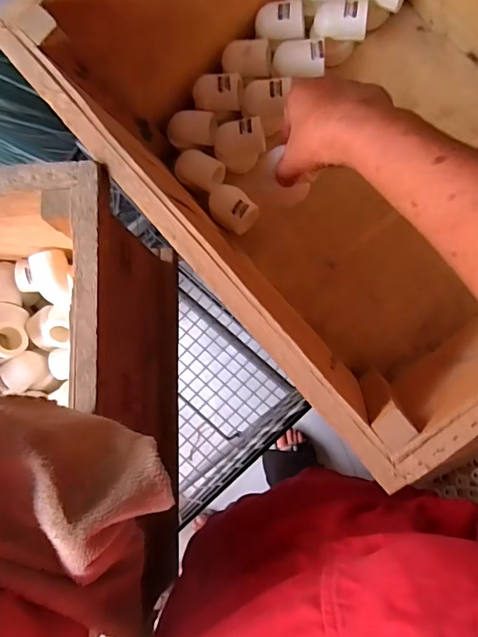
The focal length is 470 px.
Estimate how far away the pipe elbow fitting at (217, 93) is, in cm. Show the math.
Opposite edges: (192, 92), (242, 92)
Actual size ≈ 5.3 cm
Size in pixels = 242 - 192 = 50 px
Depth = focal length × actual size / size in pixels = 470 × 5.3 / 50 = 49.8 cm
